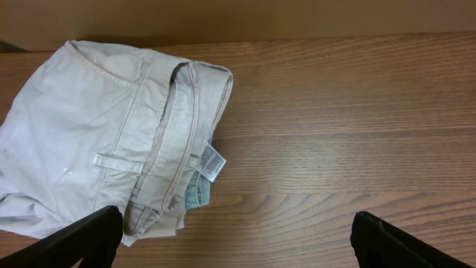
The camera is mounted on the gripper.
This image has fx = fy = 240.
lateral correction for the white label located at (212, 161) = left
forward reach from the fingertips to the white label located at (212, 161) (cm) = 21
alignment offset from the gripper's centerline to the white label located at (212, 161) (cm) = left: 4, then down: 10
